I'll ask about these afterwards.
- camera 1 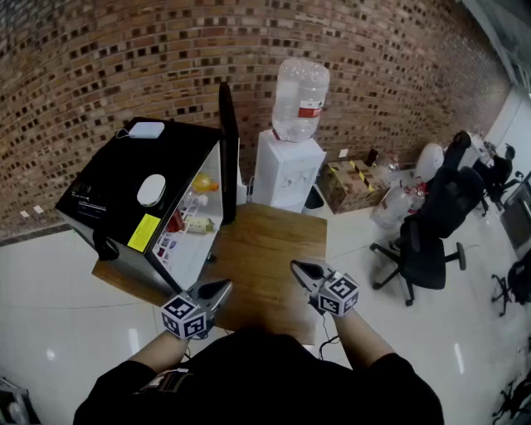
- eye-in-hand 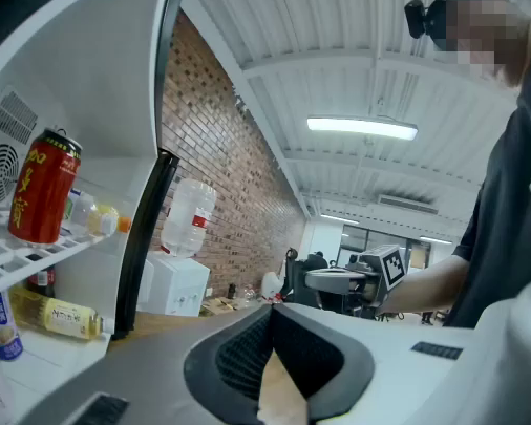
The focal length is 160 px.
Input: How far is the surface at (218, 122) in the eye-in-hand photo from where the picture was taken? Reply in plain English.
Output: Roughly 1.4m from the viewpoint.
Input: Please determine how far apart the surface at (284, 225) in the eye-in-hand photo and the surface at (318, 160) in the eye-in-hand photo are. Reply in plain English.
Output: roughly 1.6m
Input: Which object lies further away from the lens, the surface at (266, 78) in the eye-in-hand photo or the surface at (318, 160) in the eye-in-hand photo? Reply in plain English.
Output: The surface at (318, 160) in the eye-in-hand photo, it's more distant.
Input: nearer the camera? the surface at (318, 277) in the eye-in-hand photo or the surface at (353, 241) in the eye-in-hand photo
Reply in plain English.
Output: The surface at (318, 277) in the eye-in-hand photo is closest.
